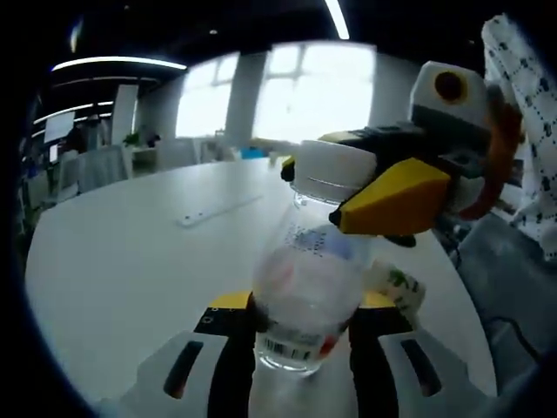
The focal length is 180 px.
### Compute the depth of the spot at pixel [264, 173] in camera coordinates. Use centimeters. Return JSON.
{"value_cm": 90.0}

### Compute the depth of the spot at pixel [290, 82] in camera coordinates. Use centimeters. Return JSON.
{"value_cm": 229.5}

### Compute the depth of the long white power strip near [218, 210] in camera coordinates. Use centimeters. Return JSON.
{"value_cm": 41.8}

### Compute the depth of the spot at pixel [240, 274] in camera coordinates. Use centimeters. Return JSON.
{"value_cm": 23.8}

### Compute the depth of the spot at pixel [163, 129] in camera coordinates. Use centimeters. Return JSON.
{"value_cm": 343.0}

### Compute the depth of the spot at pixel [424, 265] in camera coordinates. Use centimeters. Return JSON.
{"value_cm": 31.5}

